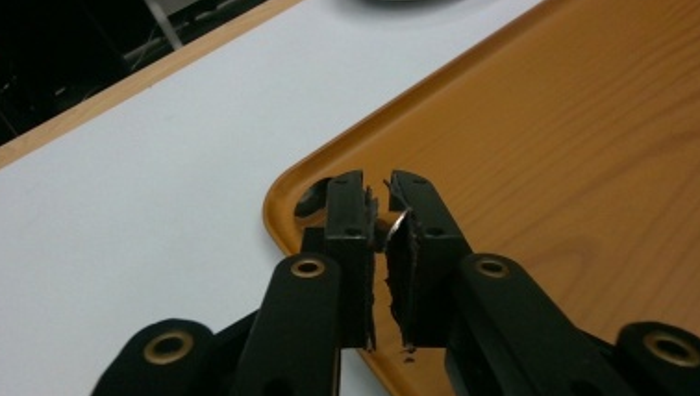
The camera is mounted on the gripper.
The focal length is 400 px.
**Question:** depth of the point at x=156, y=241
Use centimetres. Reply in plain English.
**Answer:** Looks like 25.4 cm.

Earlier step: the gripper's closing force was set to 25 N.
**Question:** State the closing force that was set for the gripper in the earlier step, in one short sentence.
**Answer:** The closing force was set to 25 N.

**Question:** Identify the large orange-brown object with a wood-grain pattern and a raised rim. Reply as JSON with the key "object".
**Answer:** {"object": "tray"}

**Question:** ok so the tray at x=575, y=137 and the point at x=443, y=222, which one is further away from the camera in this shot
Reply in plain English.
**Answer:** The tray at x=575, y=137 is further away.

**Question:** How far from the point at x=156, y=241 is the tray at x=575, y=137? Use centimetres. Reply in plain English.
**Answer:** About 26.0 cm.

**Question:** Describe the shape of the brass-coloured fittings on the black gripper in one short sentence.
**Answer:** They are round rings with a hole in the middle.

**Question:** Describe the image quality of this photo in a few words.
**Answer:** Slightly soft and grainy

